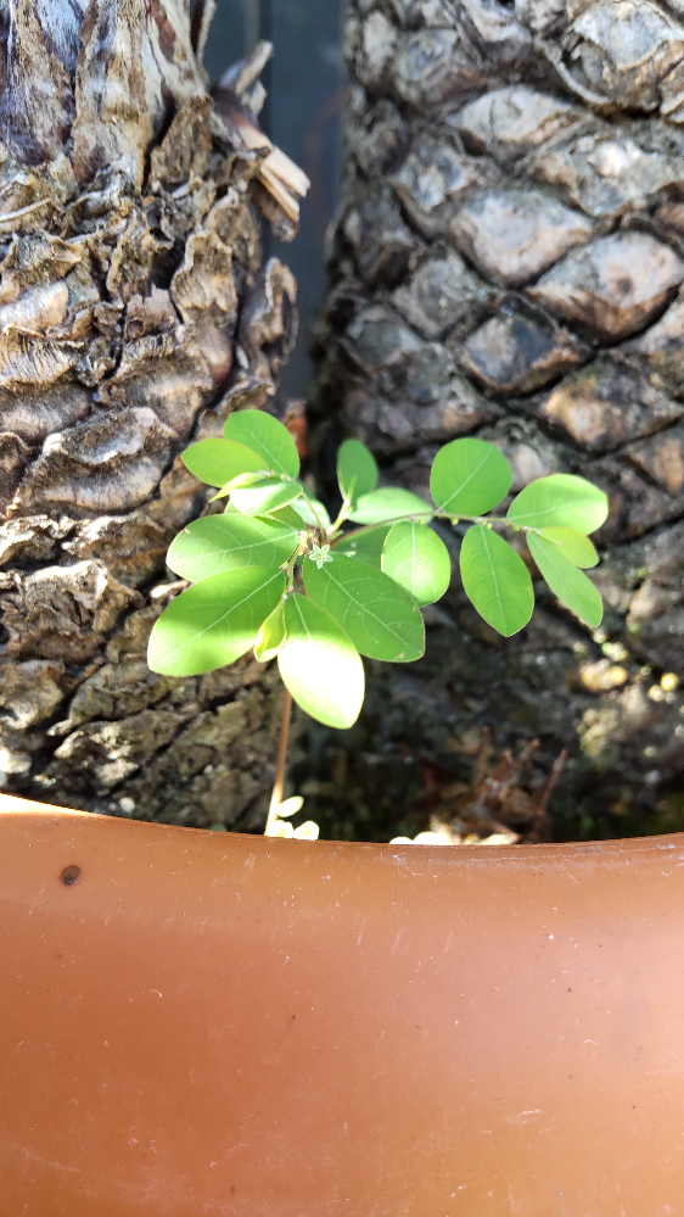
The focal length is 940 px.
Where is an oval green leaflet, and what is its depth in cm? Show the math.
Position in the image: (213, 621)
Opposite edges: (150, 666), (281, 573)
Apparent span = sqrt((281 - 150)^2 + (666 - 573)^2) = 161 px
Actual span ≈ 2.6 cm
Depth = focal length * actual span / apparent span = 940 * 2.6 / 161 = 15.2 cm
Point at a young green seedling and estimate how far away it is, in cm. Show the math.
Position in the image: (357, 567)
Opposite edges: (160, 618), (601, 523)
Apparent span = sqrt((601 - 160)^2 + (618 - 523)^2) = 451 px
Actual span ≈ 8.0 cm
Depth = focal length * actual span / apparent span = 940 * 8.0 / 451 = 16.7 cm
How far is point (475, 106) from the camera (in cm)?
21.2
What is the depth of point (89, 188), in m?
0.180
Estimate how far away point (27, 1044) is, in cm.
15.2
